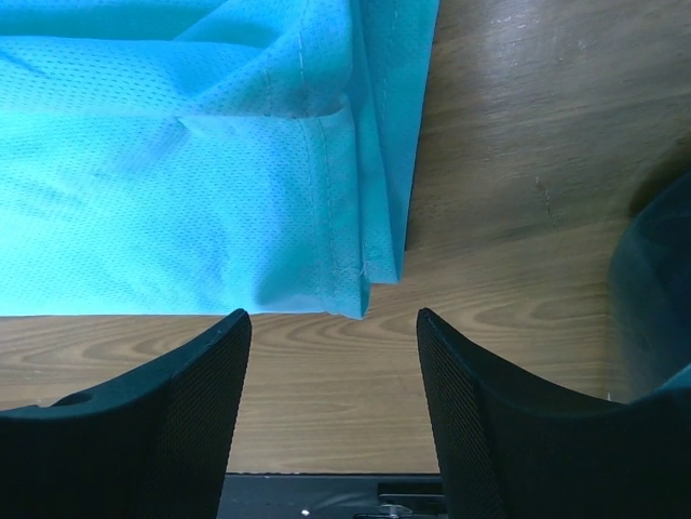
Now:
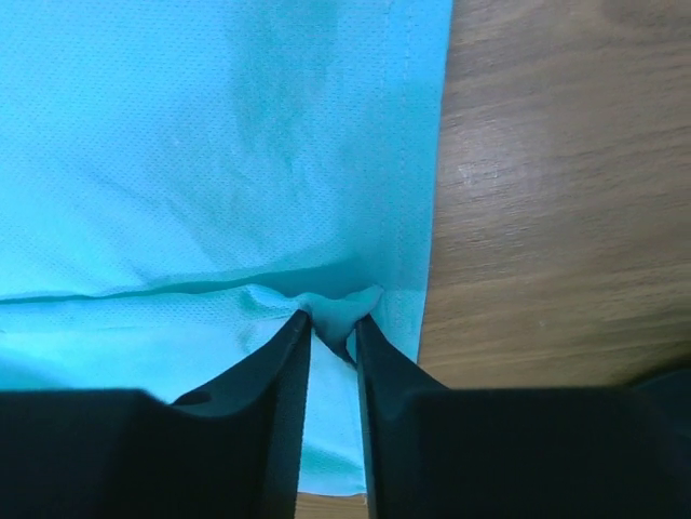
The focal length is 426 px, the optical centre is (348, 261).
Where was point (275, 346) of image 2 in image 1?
on the gripper
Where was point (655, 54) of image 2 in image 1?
out of view
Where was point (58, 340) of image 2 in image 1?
out of view
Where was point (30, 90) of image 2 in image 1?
out of view
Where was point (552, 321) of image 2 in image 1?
[600, 39]
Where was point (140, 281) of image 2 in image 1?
out of view
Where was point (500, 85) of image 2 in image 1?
out of view
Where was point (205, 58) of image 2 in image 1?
out of view
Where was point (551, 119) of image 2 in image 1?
out of view
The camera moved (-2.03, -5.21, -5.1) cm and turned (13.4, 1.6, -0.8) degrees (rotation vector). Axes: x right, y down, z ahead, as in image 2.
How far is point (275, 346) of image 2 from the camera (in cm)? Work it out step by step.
In image 1: it moves with the camera, so can't triangulate
Estimated depth ≈ 10.7 cm
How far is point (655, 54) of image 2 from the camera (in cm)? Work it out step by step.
In image 1: out of view, so can't triangulate
Estimated depth ≈ 11.6 cm
